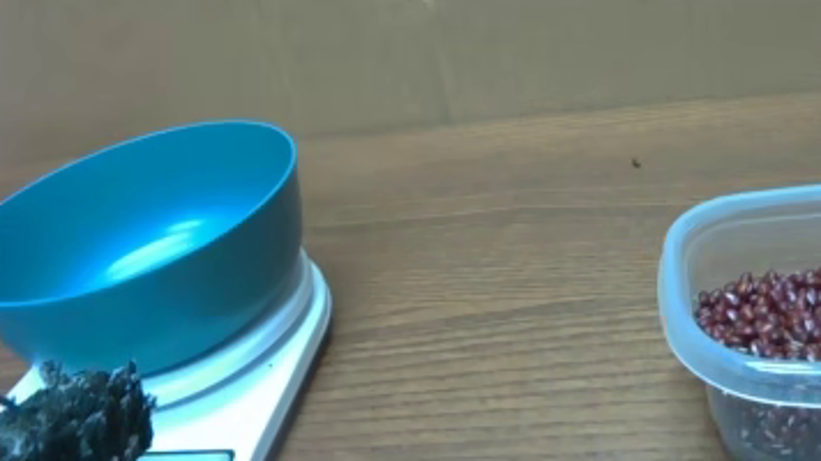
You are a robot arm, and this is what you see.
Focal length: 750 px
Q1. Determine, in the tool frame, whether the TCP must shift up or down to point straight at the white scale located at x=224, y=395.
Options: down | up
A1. down

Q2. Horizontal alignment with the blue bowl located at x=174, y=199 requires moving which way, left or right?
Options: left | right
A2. left

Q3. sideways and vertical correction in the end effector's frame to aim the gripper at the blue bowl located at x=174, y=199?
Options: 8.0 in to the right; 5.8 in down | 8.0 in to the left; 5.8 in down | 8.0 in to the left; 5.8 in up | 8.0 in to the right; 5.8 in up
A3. 8.0 in to the left; 5.8 in down

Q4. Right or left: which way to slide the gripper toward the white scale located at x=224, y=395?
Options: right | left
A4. left

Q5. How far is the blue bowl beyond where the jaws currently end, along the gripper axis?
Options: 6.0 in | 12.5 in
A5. 12.5 in

